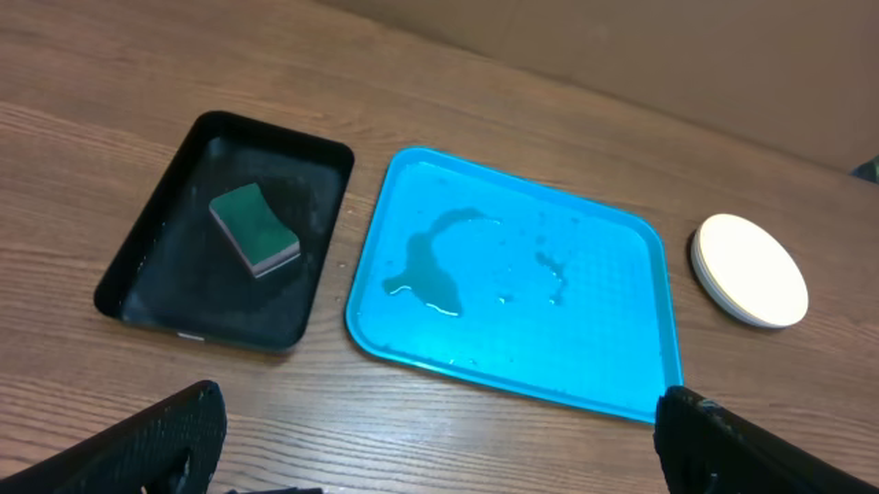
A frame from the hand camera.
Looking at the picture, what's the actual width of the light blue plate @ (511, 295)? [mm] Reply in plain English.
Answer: The width of the light blue plate @ (511, 295) is 413 mm.
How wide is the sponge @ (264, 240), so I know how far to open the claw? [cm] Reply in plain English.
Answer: A grasp on the sponge @ (264, 240) requires a jaw opening of about 5.4 cm.
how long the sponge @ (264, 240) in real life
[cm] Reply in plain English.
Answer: In the real world, the longest dimension of the sponge @ (264, 240) is about 10.1 cm.
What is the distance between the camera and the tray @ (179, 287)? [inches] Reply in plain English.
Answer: In camera coordinates, the tray @ (179, 287) has a depth of 17.6 in.
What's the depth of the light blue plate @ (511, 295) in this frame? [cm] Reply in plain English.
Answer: The light blue plate @ (511, 295) has a depth from the camera of 55.2 cm.
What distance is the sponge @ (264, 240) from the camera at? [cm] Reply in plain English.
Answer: The sponge @ (264, 240) appears at a camera distance of 47.0 cm.
